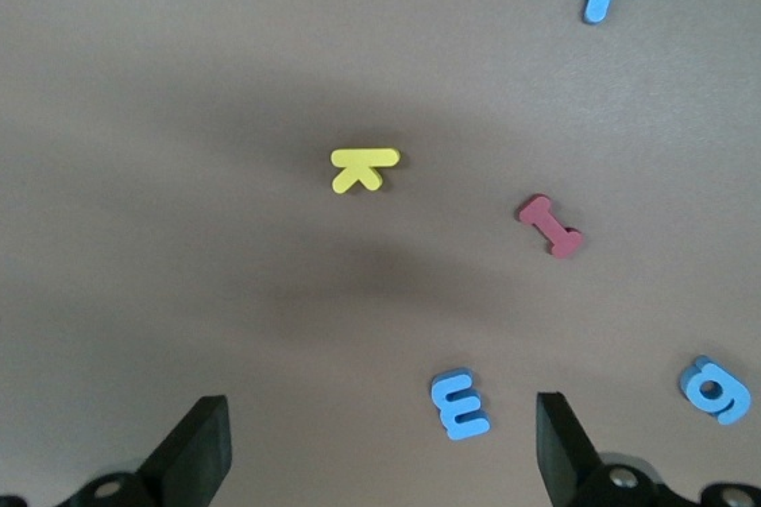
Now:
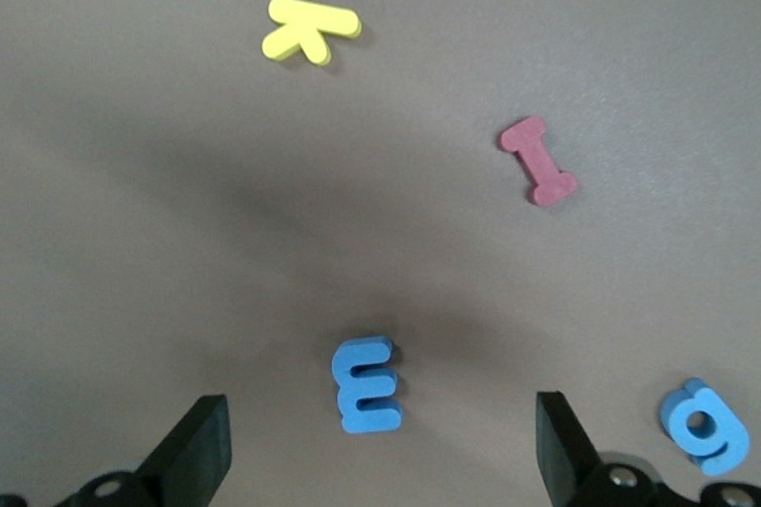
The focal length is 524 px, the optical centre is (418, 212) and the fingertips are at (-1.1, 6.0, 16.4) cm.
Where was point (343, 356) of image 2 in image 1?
[438, 388]
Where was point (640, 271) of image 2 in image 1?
[644, 288]
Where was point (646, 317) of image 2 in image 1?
[656, 319]
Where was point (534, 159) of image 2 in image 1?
[548, 227]
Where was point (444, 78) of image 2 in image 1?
[468, 179]
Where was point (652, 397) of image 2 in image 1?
[671, 374]
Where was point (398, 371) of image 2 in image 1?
[480, 390]
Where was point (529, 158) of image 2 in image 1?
[543, 227]
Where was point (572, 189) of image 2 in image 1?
[582, 243]
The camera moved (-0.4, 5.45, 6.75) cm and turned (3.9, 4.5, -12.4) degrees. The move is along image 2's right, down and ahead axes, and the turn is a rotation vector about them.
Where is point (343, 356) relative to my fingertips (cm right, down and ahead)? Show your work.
Match in image 1: (438, 388)
Lens distortion: small
Without the rotation = (438, 388) rotated by (-3.9, -4.5, 12.4) degrees = (354, 425)
Shift in y = 425 − 356 = 69 px
Pixels from centre = 425 − 212 = 213 px
Depth = (focal length × move down − pixels from centre × move ahead) ÷ shift = (524 × 5.45 − 213 × 6.75) ÷ 69 = (2855.8 − 1437.75) ÷ 69 = 1418.05 ÷ 69 = 20.6 cm
Right of the camera = (x − centre x) × depth ÷ focal length = (343 − 418) × 20.6 ÷ 524 = -2.9 cm
Down from the camera = (y − centre y) × depth ÷ focal length = (356 − 212) × 20.6 ÷ 524 = 5.7 cm
From the fingertips = (right, down, depth) − fingertips = (-2.9, 5.7, 20.6) − (-1.1, 6.0, 16.4) = (-1.8, -0.3, 4.2) cm
Between the fingers? no
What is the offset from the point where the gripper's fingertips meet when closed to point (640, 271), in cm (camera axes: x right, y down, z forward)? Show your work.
Match in image 1: (644, 288)
Lens distortion: small
Without the rotation = (644, 288) rotated by (-3.9, -4.5, 12.4) degrees = (575, 364)
Shift in y = 364 − 271 = 93 px
Pixels from centre = 364 − 212 = 152 px
Depth = (focal length × move down − pixels from centre × move ahead) ÷ shift = (524 × 5.45 − 152 × 6.75) ÷ 93 = (2855.8 − 1026) ÷ 93 = 1829.8 ÷ 93 = 19.7 cm
Right of the camera = (x − centre x) × depth ÷ focal length = (640 − 418) × 19.7 ÷ 524 = 8.3 cm
Down from the camera = (y − centre y) × depth ÷ focal length = (271 − 212) × 19.7 ÷ 524 = 2.2 cm
From the fingertips = (right, down, depth) − fingertips = (8.3, 2.2, 19.7) − (-1.1, 6.0, 16.4) = (9.4, -3.8, 3.3) cm
Between the fingers? no
